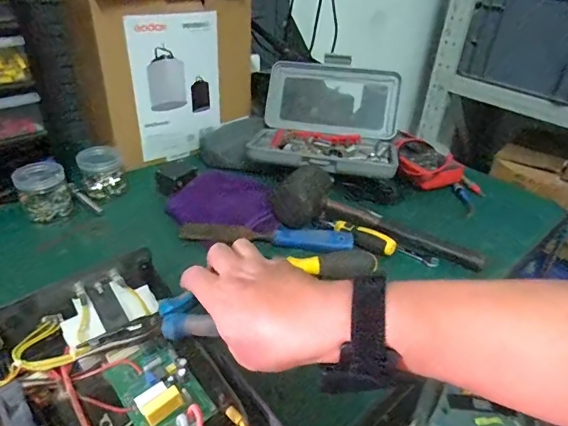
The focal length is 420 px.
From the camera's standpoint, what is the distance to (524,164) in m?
1.350

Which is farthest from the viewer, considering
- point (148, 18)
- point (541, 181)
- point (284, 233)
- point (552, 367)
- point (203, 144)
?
point (541, 181)

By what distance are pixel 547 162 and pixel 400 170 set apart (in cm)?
89.7

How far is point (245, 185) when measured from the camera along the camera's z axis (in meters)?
0.646

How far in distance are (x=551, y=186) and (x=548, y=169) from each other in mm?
60

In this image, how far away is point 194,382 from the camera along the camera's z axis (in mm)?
327

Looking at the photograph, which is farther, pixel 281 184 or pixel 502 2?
pixel 502 2

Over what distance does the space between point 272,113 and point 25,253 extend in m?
0.466

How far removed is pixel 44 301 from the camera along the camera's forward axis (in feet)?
1.226

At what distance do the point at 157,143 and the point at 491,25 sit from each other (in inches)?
51.41

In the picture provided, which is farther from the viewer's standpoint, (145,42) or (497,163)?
(497,163)

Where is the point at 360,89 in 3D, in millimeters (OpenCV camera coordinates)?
(155, -249, 854)

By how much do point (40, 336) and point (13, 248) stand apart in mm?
255

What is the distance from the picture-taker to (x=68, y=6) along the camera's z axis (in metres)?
0.614

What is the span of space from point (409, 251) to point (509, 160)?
97.8 centimetres

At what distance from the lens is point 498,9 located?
1438mm

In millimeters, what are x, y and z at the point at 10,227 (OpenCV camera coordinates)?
(-369, 19, 570)

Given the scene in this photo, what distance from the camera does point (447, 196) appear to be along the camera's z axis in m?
0.713

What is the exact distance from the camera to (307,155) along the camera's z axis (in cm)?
66.0

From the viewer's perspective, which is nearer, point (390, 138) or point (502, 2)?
point (390, 138)

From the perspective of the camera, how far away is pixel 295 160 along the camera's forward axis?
0.655 metres

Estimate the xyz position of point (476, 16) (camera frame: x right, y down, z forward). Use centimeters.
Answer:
(66.2, -67.6, 144.8)

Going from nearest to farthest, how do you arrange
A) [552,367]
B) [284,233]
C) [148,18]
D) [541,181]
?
[552,367]
[284,233]
[148,18]
[541,181]
